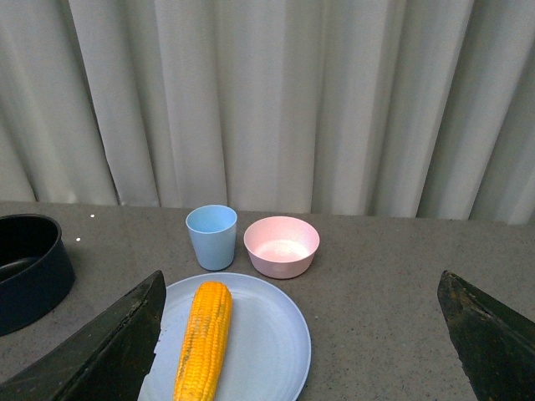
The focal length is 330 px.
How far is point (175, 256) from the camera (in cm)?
56.2
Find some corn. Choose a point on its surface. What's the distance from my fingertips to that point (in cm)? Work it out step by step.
Where the fingertips would meet: pixel (294, 279), depth ~ 10.0 cm
Corn: pixel (202, 337), depth ~ 36.4 cm
Ahead = object depth - fingertip depth = 36.4 - 10.0 = 26.4 cm
Right of the fingertips ~ -7.9 cm
Down from the fingertips ~ 12.4 cm
Distance = sqrt(ahead**2 + right**2 + down**2) = sqrt(26.4**2 + (-7.9)**2 + 12.4**2) = 30.2 cm
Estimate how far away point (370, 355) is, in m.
0.402
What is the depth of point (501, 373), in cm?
7.6
